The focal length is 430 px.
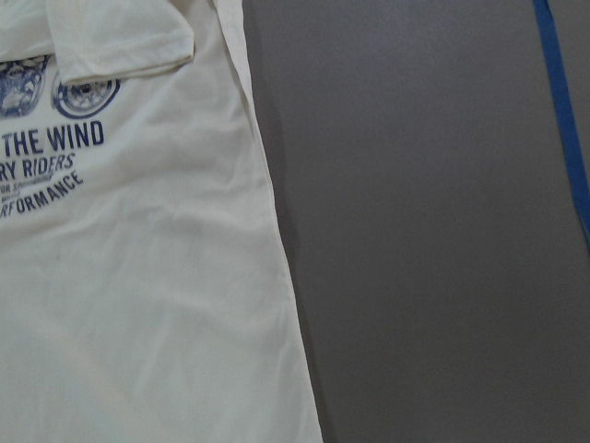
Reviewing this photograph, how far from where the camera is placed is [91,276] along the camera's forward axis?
10.88 inches

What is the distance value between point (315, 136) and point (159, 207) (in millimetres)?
111

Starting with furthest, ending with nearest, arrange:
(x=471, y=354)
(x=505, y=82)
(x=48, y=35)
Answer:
(x=48, y=35), (x=505, y=82), (x=471, y=354)

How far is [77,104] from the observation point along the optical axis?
0.299 m

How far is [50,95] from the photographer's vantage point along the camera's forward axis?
11.98 inches

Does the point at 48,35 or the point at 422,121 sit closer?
the point at 422,121

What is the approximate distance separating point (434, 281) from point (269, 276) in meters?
0.098

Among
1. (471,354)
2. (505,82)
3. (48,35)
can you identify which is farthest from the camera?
(48,35)

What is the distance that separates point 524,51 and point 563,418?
0.214m

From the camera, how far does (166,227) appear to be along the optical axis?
0.275 metres

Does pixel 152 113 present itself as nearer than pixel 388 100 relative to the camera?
No

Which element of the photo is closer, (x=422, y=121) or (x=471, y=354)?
(x=471, y=354)

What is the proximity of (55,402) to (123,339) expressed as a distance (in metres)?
0.057

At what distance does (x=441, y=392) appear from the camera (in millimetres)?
239

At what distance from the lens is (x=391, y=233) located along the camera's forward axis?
25.7 cm

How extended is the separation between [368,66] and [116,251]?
0.664 ft

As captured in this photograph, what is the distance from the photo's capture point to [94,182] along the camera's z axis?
0.284m

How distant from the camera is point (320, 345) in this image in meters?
0.252

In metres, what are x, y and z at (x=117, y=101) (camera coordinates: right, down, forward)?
(-0.124, -0.083, 0.295)

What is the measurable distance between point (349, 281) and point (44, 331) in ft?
0.651

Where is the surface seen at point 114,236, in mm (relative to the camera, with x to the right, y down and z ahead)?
(-119, 11, 279)

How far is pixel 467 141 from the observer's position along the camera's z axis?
0.259m

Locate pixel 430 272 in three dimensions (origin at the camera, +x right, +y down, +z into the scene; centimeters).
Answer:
(7.8, 3.1, 25.0)
